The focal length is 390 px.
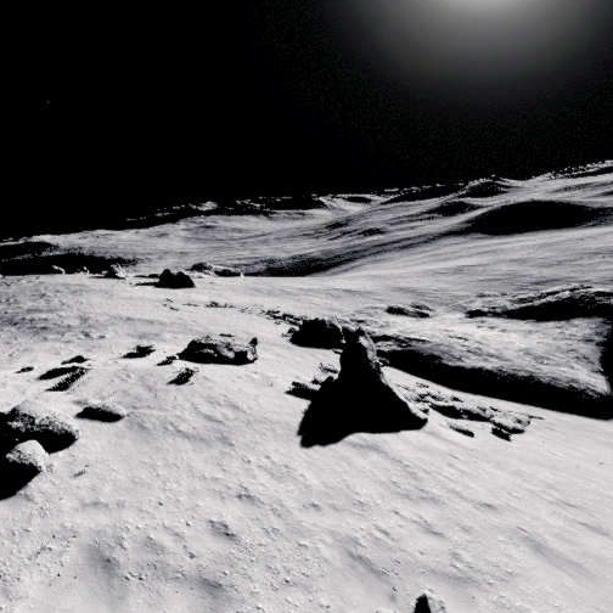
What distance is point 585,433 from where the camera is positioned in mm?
17807

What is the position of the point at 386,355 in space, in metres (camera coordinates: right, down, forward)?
(5.21, 3.32, 26.79)

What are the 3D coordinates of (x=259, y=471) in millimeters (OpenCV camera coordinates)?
(-1133, 3856, 9142)

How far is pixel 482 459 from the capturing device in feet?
40.8

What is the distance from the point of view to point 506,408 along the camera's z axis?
20171 millimetres

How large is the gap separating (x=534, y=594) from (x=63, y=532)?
8240 millimetres

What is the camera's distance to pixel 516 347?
28.0m

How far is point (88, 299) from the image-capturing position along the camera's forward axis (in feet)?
122

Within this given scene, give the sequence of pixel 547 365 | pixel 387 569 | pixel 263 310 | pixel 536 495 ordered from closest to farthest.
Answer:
pixel 387 569 → pixel 536 495 → pixel 547 365 → pixel 263 310

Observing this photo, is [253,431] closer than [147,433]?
No

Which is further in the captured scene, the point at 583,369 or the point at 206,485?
the point at 583,369

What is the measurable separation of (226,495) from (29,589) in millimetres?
3579

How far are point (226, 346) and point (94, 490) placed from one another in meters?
10.1

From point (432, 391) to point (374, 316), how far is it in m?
19.8

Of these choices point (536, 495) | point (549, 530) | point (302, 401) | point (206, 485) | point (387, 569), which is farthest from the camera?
point (302, 401)

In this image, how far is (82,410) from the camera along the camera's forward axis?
1017cm

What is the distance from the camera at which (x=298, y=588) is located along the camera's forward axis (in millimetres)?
6400

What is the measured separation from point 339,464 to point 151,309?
1120 inches

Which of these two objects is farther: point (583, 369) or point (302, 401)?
point (583, 369)

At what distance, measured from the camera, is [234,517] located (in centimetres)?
755

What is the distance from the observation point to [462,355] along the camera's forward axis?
25.6 metres

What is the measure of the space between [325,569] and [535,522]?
5427mm

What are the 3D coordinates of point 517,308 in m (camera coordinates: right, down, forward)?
(19.87, 0.19, 39.02)
